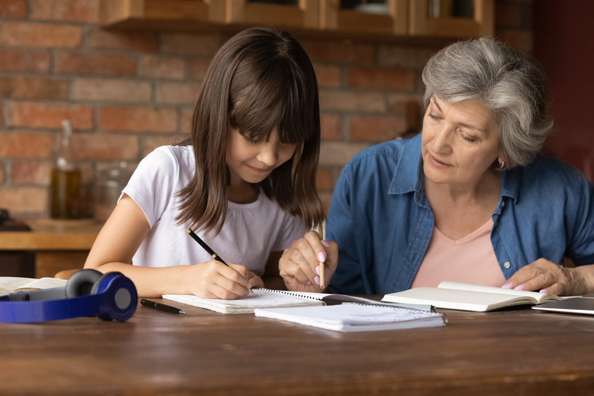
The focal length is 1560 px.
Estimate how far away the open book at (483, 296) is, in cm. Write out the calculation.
Endpoints: (382, 299), (562, 298)
Physical size ≈ 38.1 cm
Size in pixels = √((562 − 382)² + (299 − 298)²) = 180 px
Depth = focal length × physical size / size in pixels = 1560 × 38.1 / 180 = 330.2 cm
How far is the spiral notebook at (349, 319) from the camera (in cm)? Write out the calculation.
Endpoints: (255, 314), (444, 315)
Physical size ≈ 30.5 cm
Size in pixels = √((444 − 255)² + (315 − 314)²) = 189 px
Depth = focal length × physical size / size in pixels = 1560 × 30.5 / 189 = 251.7 cm
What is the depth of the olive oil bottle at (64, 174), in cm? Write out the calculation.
Endpoints: (68, 119), (64, 218)
Physical size ≈ 26.4 cm
Size in pixels = √((68 − 64)² + (218 − 119)²) = 99 px
Depth = focal length × physical size / size in pixels = 1560 × 26.4 / 99 = 416.0 cm
